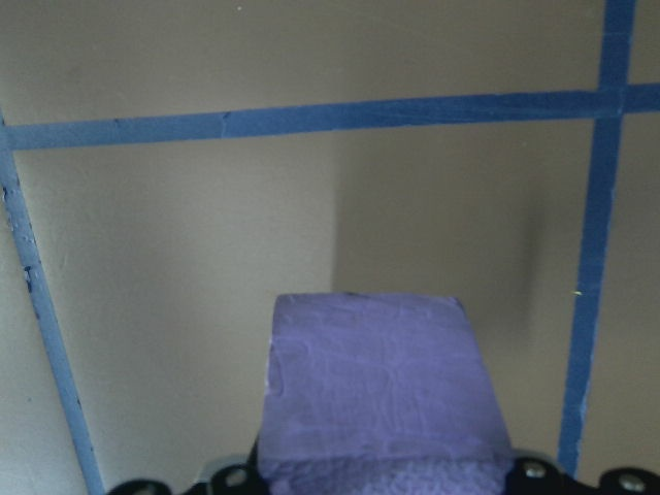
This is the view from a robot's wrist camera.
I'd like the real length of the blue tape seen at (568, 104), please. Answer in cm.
23.6
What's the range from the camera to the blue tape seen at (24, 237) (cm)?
21.0
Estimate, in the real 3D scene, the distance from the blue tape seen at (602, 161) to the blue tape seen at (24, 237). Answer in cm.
24.0
